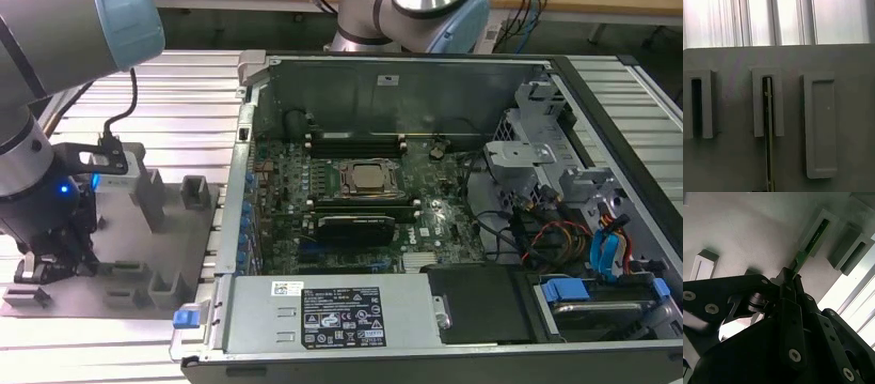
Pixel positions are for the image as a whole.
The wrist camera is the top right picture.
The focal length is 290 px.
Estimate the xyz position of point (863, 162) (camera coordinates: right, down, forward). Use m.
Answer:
(0.049, 0.039, 0.176)

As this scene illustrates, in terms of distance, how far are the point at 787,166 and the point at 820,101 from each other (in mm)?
42

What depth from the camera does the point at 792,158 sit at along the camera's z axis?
171mm

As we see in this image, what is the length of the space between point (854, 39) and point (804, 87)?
47 millimetres

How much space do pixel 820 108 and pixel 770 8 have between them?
0.068 metres

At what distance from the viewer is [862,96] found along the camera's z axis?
17.5 cm

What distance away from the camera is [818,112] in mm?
166

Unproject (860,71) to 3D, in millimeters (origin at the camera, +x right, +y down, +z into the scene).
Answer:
(47, -14, 175)

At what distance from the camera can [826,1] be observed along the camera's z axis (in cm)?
18.2

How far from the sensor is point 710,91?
15.0cm

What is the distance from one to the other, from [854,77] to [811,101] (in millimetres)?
31

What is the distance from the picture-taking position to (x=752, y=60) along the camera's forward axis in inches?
6.61

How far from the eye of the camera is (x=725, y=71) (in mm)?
166

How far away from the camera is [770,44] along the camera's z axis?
17.7 cm

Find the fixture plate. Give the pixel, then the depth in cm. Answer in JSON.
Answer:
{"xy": [716, 182], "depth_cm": 16.7}
